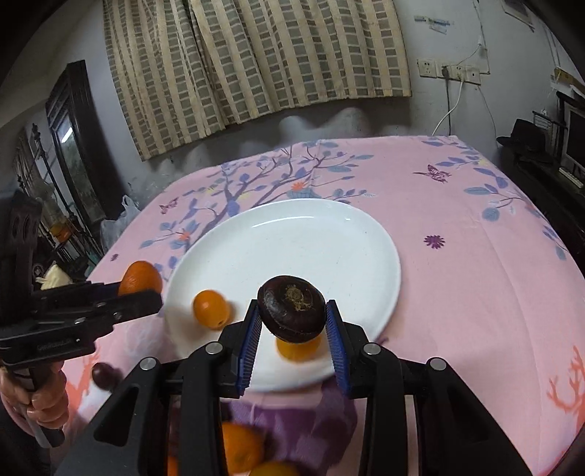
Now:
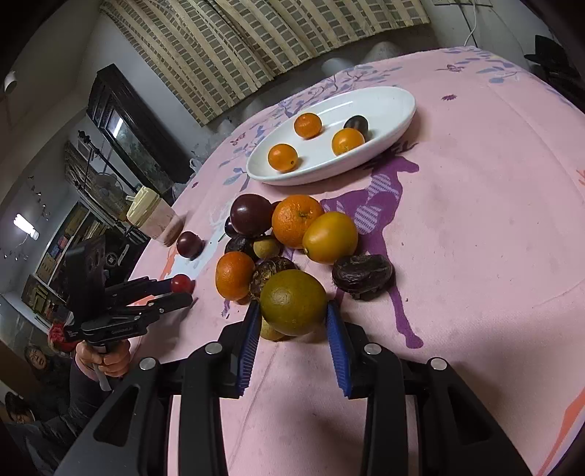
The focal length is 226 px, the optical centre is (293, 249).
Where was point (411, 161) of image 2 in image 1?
hidden
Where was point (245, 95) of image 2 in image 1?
[192, 139]
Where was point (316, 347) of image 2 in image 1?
out of view
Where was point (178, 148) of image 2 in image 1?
[115, 177]
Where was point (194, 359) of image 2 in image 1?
on the gripper
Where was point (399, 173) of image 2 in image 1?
hidden
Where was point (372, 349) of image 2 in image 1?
on the gripper
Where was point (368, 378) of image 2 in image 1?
on the gripper
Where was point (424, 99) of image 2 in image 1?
[402, 237]
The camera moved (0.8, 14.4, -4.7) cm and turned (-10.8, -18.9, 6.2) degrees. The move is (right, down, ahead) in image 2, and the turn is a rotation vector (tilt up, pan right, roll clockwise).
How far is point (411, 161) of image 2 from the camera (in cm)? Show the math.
Same point in image 1: hidden, so can't triangulate
Depth: about 18.1 cm
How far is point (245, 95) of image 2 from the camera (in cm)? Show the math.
Same point in image 1: (192, 139)
Lens distortion: too large to triangulate
Depth: about 91.5 cm
